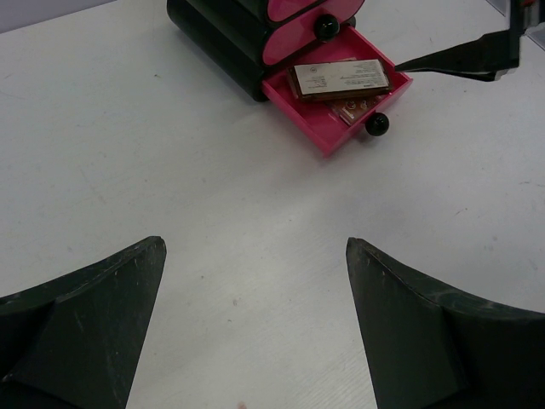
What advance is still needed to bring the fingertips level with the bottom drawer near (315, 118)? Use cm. 29.7 cm
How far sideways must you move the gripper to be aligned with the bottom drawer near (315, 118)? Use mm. 70 mm right
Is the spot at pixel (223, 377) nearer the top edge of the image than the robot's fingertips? no
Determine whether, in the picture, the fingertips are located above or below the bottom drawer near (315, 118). below
